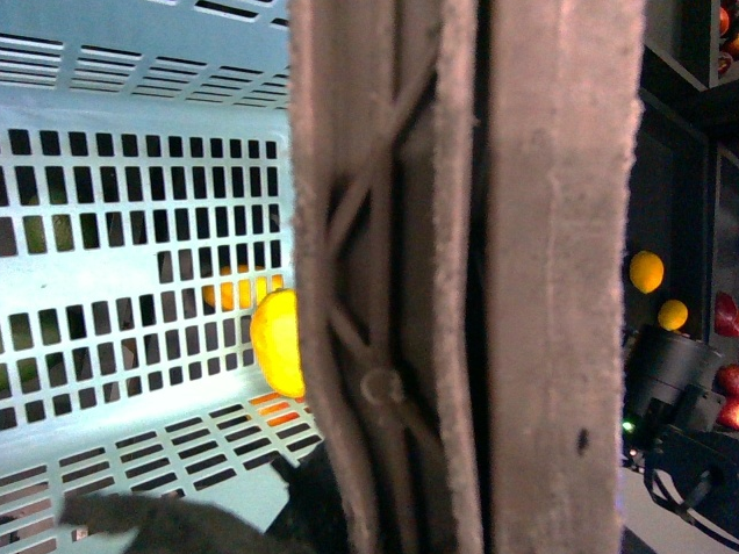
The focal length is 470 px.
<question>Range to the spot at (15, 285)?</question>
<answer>266 millimetres, roughly.</answer>
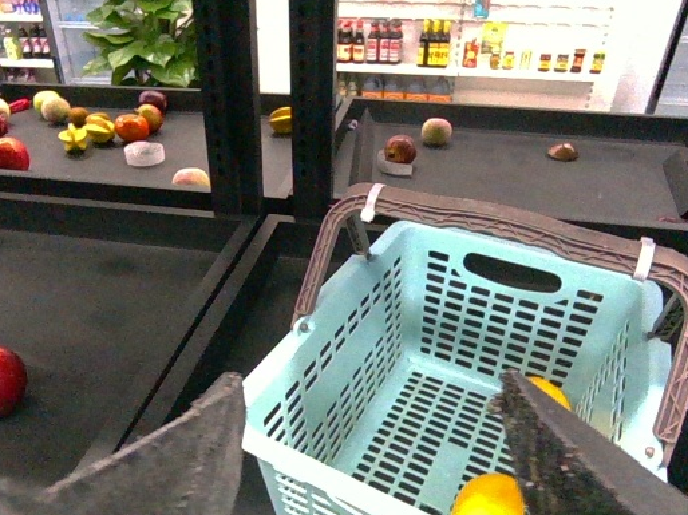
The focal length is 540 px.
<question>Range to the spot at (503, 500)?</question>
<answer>462 millimetres, roughly.</answer>
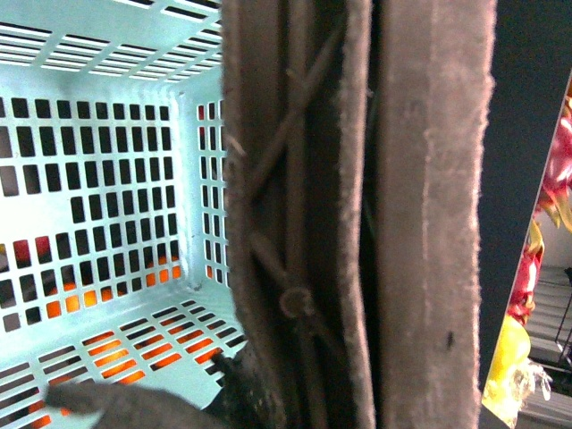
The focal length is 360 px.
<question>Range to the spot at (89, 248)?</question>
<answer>305 millimetres, roughly.</answer>
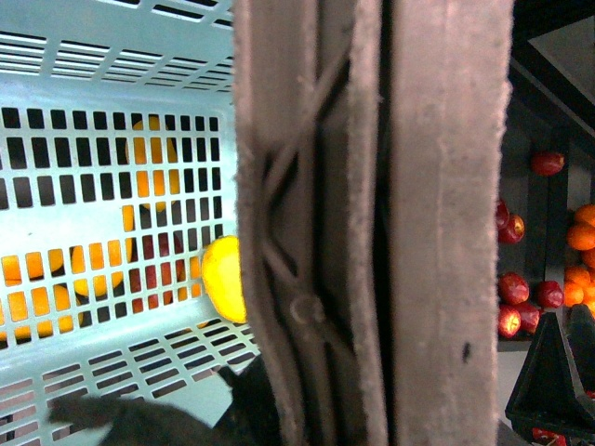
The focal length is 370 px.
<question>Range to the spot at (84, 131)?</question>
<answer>274 millimetres, roughly.</answer>
